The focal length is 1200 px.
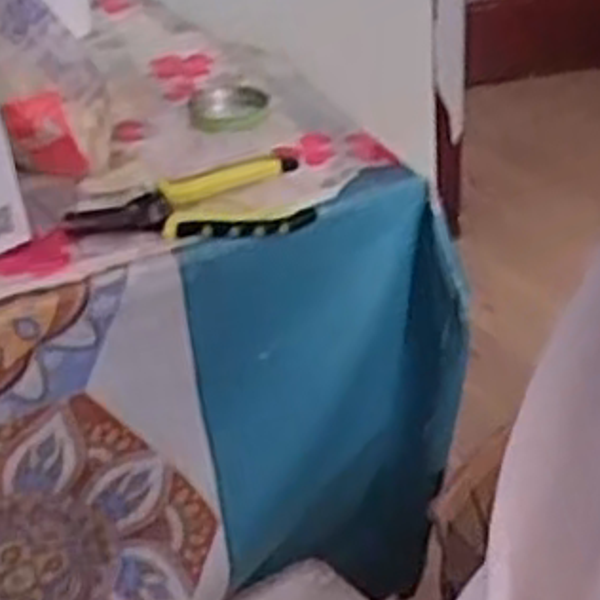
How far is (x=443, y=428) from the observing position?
1000 mm

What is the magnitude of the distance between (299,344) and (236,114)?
8.68 inches

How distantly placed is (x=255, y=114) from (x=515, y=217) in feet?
3.526

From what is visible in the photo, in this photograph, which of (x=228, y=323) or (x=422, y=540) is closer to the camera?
(x=228, y=323)

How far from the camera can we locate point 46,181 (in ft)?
2.905

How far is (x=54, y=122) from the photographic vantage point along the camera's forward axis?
0.884 metres

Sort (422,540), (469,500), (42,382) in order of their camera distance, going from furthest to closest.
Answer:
(422,540) → (469,500) → (42,382)

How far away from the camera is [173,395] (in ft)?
2.831

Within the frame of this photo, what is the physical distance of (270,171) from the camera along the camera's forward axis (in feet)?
2.910

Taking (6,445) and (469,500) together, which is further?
(469,500)

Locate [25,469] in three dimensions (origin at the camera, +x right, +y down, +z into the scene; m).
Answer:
(-0.190, 0.117, 0.819)

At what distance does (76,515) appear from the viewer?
87.1 cm

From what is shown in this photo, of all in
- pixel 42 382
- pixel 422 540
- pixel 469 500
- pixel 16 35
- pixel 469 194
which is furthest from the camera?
pixel 469 194

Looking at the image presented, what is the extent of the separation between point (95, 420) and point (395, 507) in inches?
12.78

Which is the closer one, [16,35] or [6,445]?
[6,445]

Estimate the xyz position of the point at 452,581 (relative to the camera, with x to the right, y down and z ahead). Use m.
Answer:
(0.127, 0.235, 0.996)

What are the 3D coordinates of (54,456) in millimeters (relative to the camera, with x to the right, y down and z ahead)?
(-171, 109, 827)

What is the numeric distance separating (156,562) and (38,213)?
0.914ft

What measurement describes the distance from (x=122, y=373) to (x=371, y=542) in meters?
0.341

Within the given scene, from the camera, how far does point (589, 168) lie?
209.3 cm

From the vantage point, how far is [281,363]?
0.898 metres

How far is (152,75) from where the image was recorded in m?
1.075

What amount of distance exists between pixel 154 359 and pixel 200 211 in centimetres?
10.9
